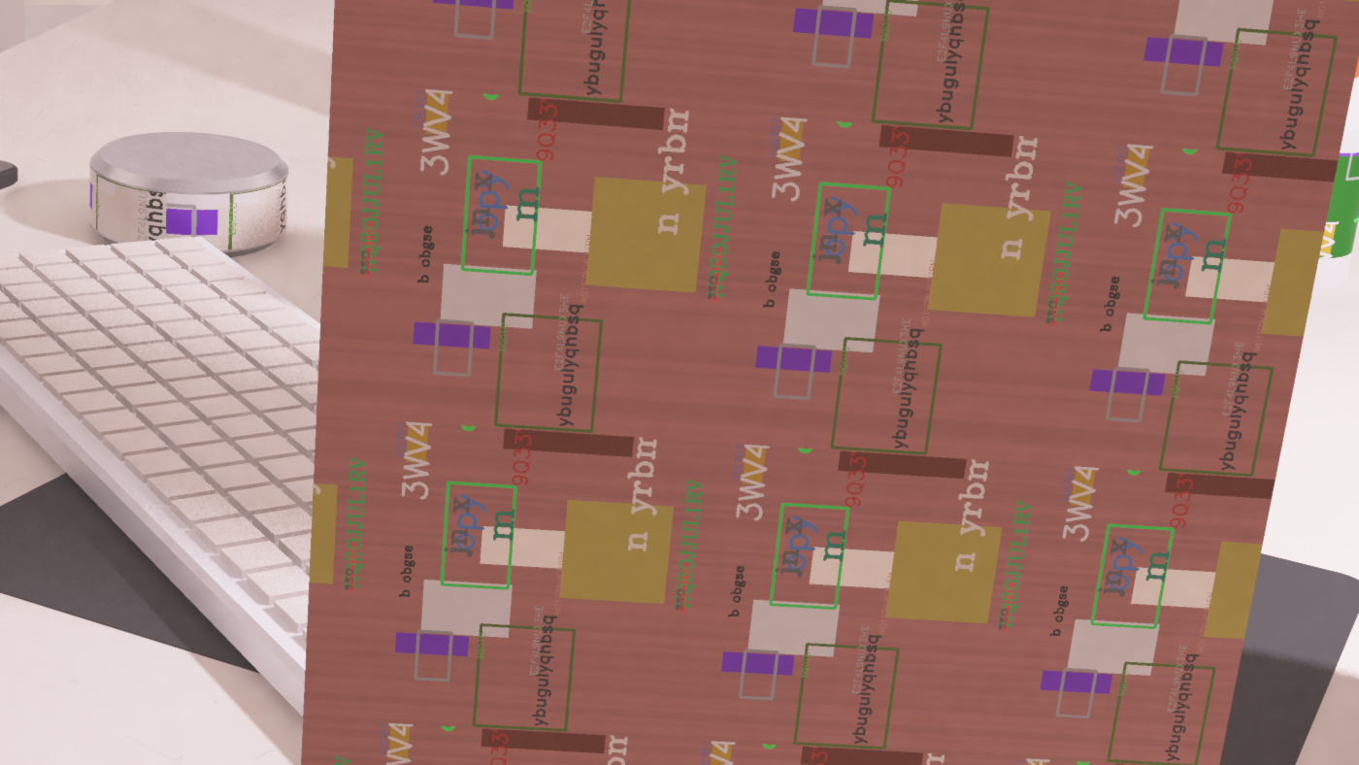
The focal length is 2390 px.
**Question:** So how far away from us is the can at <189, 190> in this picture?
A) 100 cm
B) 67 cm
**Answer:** A

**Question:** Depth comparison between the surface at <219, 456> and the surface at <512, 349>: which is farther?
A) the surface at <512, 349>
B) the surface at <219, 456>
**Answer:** B

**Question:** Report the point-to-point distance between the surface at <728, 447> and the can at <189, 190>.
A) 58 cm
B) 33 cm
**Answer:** A

